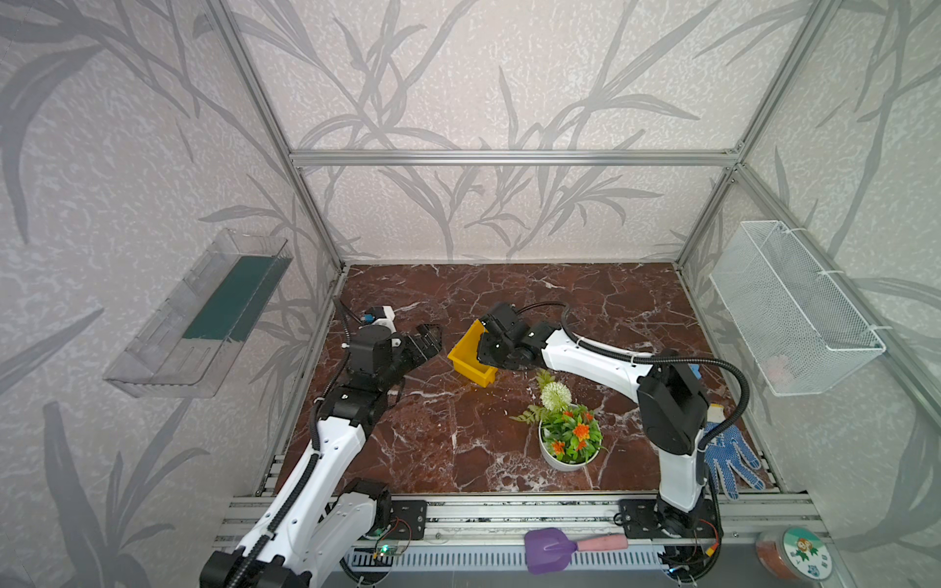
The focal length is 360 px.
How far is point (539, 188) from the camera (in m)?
1.071
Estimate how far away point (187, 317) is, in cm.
66.7
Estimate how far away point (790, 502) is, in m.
0.789
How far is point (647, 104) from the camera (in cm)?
88.2
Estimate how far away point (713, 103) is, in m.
0.881
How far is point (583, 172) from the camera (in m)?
1.031
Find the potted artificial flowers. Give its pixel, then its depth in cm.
(571, 433), 68.5 cm
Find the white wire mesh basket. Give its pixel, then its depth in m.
(802, 343), 0.779 m
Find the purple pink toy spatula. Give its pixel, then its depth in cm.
(548, 549), 70.6 cm
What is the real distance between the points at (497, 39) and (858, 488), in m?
1.141
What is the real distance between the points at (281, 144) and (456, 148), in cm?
44.0
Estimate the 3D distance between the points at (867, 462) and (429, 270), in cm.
113.2
